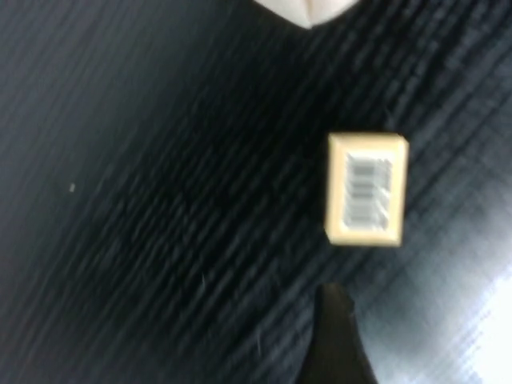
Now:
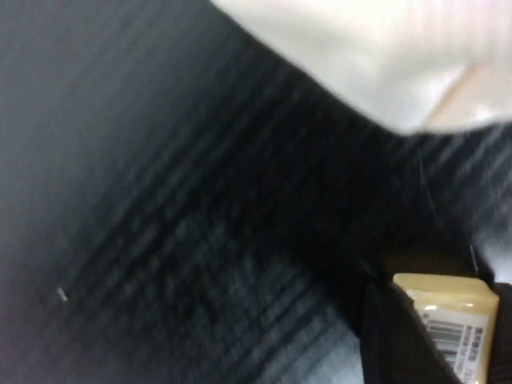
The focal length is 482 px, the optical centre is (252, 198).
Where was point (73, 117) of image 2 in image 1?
[67, 61]
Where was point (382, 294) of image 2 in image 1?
on the gripper
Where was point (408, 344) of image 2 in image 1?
on the gripper
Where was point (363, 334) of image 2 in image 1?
on the gripper
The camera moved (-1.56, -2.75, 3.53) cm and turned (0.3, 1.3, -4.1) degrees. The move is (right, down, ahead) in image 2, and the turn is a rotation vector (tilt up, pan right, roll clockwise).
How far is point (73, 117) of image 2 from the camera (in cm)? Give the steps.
Match in image 1: (67, 61)
Lens distortion: small
With the camera's turn undone = (67, 61) rotated by (-0.3, -1.3, 4.1) degrees = (65, 49)
Shift in y = 49 − 117 = -68 px
Pixels from centre = 49 − 198 = -149 px
Depth = (focal length × move down − pixels from centre × move ahead) ÷ shift = (482 × (-2.75) − (-149) × 3.53) ÷ (-68) = (-1325.5 − (-525.97)) ÷ (-68) = -799.53 ÷ (-68) = 11.8 cm
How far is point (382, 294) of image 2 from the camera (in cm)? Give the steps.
Match in image 1: it moves with the camera, so can't triangulate
Depth by eye ≈ 10.3 cm
